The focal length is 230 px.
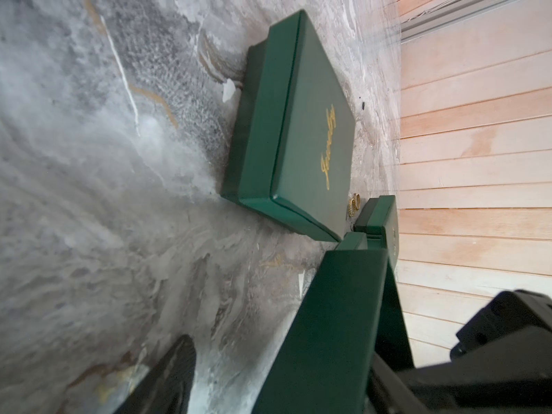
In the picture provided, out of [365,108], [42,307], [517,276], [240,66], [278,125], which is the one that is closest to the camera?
[42,307]

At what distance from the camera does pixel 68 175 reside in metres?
0.063

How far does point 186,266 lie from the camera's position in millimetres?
94

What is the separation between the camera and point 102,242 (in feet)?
0.228

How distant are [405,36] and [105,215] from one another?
0.797 meters

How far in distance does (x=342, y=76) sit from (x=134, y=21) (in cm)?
21.9

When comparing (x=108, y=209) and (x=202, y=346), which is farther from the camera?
(x=202, y=346)

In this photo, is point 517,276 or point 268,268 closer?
point 268,268

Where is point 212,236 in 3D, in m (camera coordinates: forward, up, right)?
(0.105, -0.013, -0.029)

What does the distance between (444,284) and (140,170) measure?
759 mm

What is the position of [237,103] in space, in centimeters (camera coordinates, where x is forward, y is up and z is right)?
(11.9, 4.9, -2.0)

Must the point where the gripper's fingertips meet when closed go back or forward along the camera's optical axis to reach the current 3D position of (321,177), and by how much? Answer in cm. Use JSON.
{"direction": "forward", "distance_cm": 2.5}

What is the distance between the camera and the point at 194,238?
97 millimetres

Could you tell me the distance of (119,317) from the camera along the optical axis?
0.240ft

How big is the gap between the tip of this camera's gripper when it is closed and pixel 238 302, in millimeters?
30

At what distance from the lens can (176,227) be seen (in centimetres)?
9.0

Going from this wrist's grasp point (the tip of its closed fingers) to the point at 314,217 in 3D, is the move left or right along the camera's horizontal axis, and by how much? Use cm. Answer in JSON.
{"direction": "right", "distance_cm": 2.2}

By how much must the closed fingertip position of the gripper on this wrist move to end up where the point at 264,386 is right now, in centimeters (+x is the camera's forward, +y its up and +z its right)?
(-1.2, -0.8, -0.1)

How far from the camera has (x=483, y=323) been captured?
12.3 centimetres

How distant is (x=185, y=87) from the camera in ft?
0.308

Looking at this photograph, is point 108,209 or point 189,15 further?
point 189,15

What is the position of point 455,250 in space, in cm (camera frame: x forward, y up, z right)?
(60.8, -10.5, 45.8)

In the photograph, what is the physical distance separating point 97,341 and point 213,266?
0.047 meters

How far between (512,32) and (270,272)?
0.762m

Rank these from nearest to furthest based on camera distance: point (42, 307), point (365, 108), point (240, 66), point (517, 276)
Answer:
point (42, 307) < point (240, 66) < point (365, 108) < point (517, 276)

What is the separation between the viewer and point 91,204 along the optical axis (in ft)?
0.221

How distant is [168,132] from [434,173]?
2.315ft
